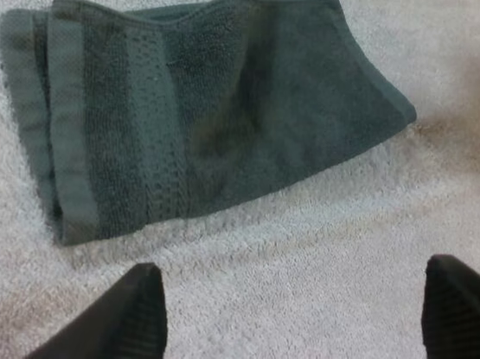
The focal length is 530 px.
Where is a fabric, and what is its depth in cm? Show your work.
Pixel: (189, 110)
Endpoints: (189, 5), (237, 204)
Size in pixels = sqrt((237 - 189)^2 + (204 - 5)^2) = 205 px
Actual size: about 13.8 cm
Depth = focal length * actual size / size in pixels = 530 * 13.8 / 205 = 35.7 cm
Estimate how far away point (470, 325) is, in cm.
8.3
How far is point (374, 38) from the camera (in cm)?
46.6
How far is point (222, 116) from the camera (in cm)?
34.2
